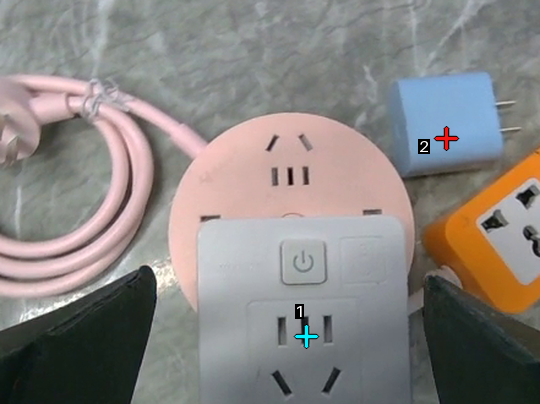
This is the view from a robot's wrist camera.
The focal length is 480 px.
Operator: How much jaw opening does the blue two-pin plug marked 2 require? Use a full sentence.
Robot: To grasp the blue two-pin plug marked 2, the gripper must open about 0.046 m.
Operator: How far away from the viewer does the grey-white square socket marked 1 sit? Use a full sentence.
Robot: The grey-white square socket marked 1 appears at a camera distance of 0.131 m.
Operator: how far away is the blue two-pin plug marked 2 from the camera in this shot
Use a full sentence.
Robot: The blue two-pin plug marked 2 lies at roughly 0.205 m from the camera.
